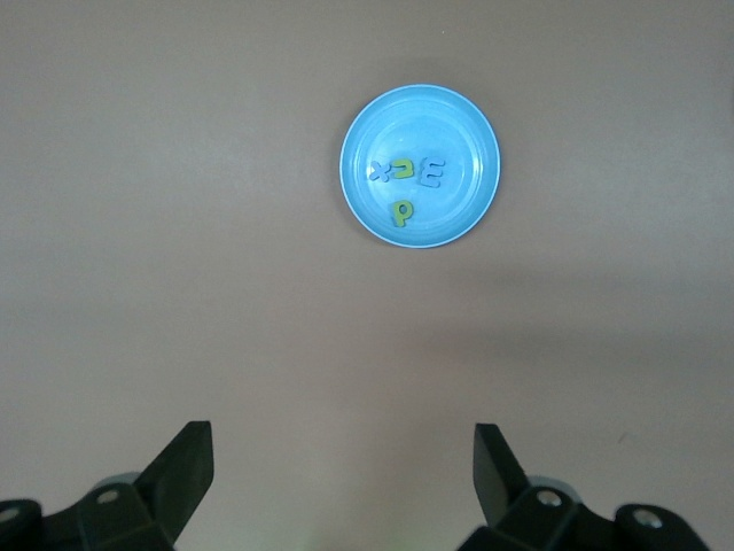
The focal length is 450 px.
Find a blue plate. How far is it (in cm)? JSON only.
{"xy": [419, 165], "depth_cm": 57.1}
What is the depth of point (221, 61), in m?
0.56
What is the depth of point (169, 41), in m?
0.56
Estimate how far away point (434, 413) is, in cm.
62.8
